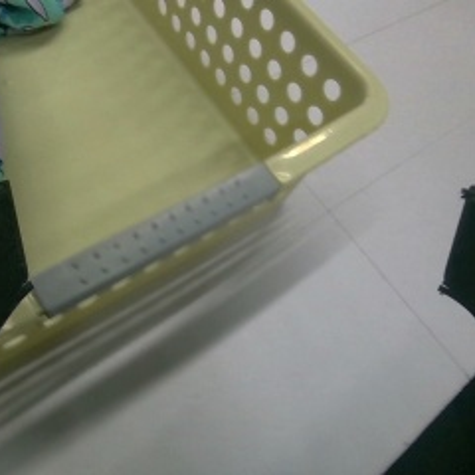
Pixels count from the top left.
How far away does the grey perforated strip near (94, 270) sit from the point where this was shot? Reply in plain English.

From the viewpoint of this photo, the grey perforated strip near (94, 270) is 11.2 centimetres away.

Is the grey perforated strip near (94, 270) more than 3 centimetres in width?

No.

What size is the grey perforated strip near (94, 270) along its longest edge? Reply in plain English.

Measured along its longest side, the grey perforated strip near (94, 270) is about 7.6 centimetres.

